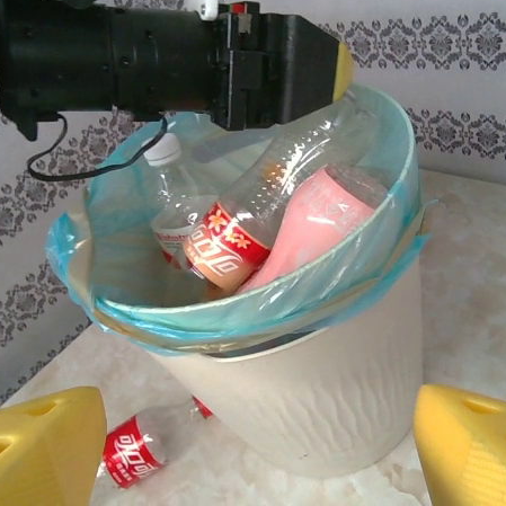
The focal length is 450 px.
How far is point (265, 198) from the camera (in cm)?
32.6
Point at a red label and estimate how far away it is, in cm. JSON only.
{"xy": [130, 461], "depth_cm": 45.7}
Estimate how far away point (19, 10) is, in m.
0.20
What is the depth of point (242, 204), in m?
0.32
